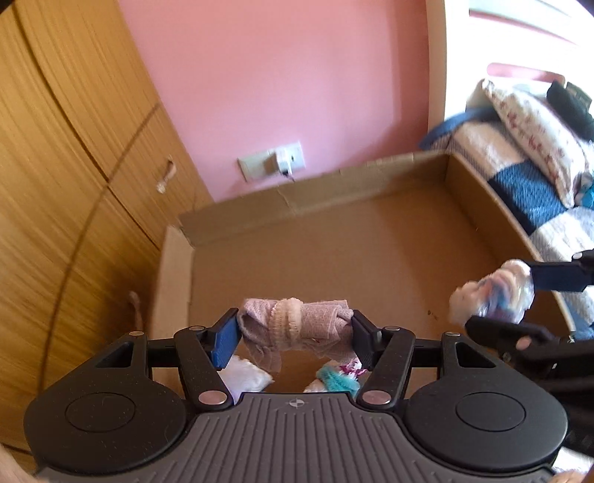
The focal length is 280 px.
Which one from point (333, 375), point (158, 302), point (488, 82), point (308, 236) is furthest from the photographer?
point (488, 82)

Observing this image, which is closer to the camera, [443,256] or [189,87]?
[443,256]

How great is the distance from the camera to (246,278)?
10.22 inches

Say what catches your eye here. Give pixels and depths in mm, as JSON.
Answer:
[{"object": "open cardboard box", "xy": [334, 238], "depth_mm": 263}]

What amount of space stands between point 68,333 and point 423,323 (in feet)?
1.064

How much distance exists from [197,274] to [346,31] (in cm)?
57.6

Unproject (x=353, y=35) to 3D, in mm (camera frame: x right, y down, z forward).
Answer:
(130, -482, 466)

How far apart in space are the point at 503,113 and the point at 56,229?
851mm

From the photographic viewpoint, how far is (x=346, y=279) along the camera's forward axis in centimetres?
23.5

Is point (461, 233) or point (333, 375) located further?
point (461, 233)

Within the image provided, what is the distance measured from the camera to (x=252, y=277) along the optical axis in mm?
259

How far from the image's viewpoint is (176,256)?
269 mm

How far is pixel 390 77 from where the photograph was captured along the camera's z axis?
0.554 m

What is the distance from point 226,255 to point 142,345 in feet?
0.662

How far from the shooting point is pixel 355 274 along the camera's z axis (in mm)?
236

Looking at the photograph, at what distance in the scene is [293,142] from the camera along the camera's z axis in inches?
26.51

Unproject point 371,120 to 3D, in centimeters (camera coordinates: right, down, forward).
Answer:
(19.8, -34.8, 64.8)

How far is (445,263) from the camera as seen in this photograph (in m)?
0.221
